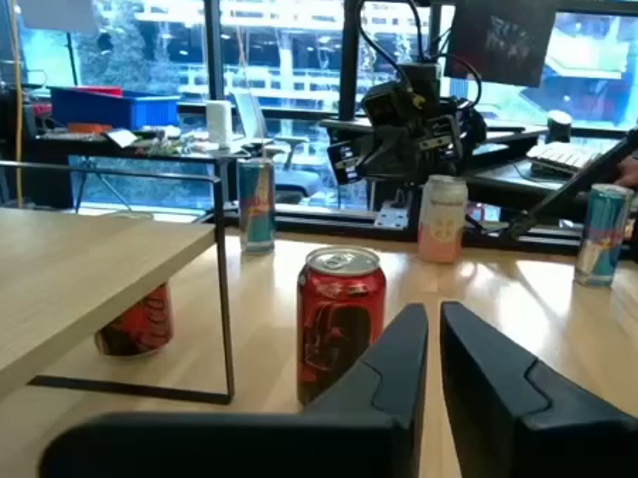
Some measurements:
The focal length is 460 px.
1. What would a ruler say the silver-and-blue can located at (611, 195) is, lengthwise (m)?
0.139 m.
2. Please compare the silver-and-blue can located at (611, 195) and the red cola can located at (136, 334) and say which is nearer to the camera.
The red cola can.
3. How wide should I open the fingers to get around the silver-and-blue can located at (611, 195) (m)?
0.055 m.
